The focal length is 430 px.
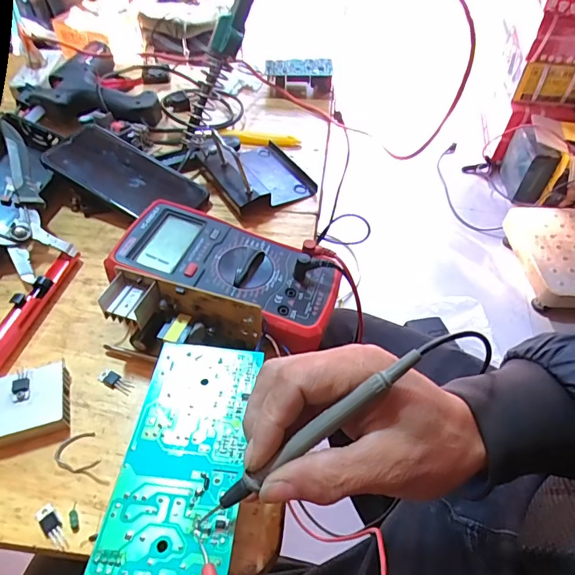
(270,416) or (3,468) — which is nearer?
(270,416)

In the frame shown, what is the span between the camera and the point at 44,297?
36.7 cm

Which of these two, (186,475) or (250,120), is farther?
(250,120)

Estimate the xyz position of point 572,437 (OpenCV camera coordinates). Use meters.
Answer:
(0.171, 0.091, 0.258)

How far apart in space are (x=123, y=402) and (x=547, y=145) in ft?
4.410

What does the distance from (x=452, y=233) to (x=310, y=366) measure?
1.123m

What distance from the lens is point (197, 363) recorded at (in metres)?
0.292

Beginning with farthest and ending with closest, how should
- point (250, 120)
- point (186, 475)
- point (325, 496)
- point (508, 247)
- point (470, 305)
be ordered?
point (508, 247) → point (470, 305) → point (250, 120) → point (186, 475) → point (325, 496)

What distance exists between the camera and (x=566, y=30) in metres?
1.189

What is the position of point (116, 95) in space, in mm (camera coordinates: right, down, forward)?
(-207, -231, 517)

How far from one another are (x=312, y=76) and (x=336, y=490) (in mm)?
547

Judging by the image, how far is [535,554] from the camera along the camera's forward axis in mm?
299

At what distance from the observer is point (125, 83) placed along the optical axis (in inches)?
22.38

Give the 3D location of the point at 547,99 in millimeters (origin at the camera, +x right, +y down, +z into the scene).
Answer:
(819, -593, 1352)

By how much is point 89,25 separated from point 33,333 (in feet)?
4.465

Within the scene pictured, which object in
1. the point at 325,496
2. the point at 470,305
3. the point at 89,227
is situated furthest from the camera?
the point at 470,305

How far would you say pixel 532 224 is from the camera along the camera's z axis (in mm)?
1137

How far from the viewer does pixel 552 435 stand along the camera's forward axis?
0.254 m

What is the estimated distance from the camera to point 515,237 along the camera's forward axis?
44.17 inches

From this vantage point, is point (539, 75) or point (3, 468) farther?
point (539, 75)

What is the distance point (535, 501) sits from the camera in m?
0.335

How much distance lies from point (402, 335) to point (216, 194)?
0.302m

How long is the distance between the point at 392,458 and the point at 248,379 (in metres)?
0.111
